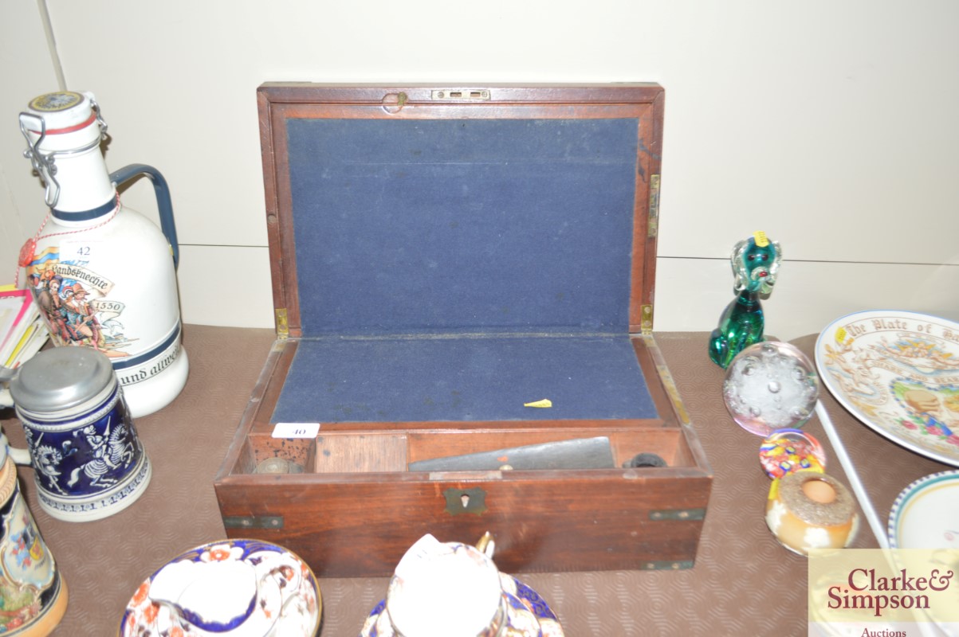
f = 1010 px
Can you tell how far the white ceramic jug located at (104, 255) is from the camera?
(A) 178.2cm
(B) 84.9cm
(B) 84.9cm
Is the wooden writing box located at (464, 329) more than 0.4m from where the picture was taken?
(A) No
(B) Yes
(B) Yes
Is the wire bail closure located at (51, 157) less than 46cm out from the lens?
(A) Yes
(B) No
(B) No
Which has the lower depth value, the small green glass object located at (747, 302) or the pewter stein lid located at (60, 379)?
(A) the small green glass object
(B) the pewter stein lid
(B) the pewter stein lid
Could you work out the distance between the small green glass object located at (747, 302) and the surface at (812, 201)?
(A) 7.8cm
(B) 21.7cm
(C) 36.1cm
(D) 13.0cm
(D) 13.0cm
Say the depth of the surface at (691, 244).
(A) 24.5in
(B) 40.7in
(B) 40.7in
